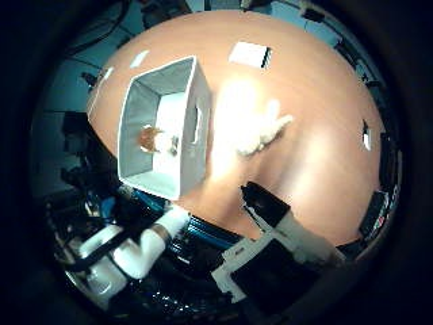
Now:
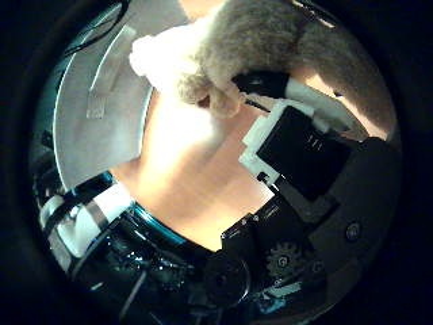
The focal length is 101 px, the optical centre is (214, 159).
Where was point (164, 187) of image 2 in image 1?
[223, 195]
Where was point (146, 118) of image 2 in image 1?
[206, 157]
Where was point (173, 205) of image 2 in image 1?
[229, 206]
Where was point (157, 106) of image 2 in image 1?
[213, 149]
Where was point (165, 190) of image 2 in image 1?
[224, 196]
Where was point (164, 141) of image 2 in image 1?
[221, 167]
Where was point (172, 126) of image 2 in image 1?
[225, 158]
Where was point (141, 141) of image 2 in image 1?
[205, 170]
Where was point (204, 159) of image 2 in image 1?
[245, 171]
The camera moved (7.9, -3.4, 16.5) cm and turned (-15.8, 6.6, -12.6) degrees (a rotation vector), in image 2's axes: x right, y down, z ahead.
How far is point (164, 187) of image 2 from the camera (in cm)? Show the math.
Same point in image 1: (223, 195)
Lens distortion: too large to triangulate
Depth by eye ≈ 20.0 cm
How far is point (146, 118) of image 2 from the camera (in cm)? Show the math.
Same point in image 1: (206, 157)
Lens distortion: too large to triangulate
Depth by eye ≈ 16.3 cm
